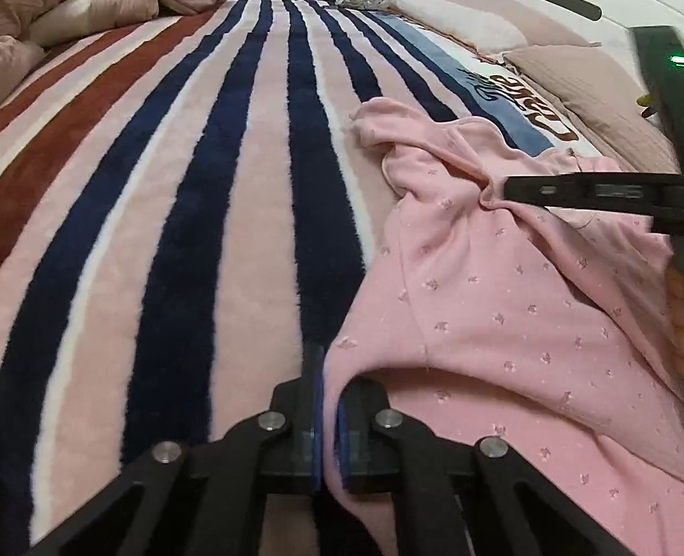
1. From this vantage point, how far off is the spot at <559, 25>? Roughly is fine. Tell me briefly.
Along the camera's viewing axis, the spot at <559, 25> is 23 inches out.
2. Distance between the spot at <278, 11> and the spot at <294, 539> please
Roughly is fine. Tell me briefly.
Between the spot at <278, 11> and the spot at <294, 539>, the distance is 36 inches.
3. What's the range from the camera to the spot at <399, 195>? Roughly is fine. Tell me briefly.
The spot at <399, 195> has a depth from the camera of 8 inches.
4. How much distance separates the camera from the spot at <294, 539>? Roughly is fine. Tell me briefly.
Seen from the camera, the spot at <294, 539> lies at a depth of 3 inches.
